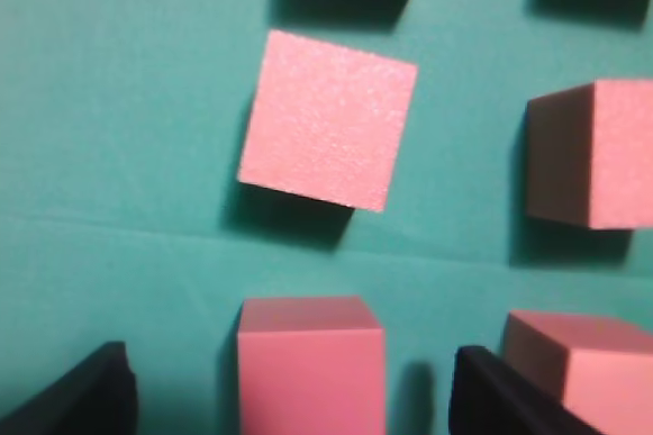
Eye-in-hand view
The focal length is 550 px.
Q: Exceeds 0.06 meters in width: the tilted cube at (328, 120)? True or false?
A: False.
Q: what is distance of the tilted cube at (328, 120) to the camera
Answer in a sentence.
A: The distance from the camera to the tilted cube at (328, 120) is 11.1 centimeters.
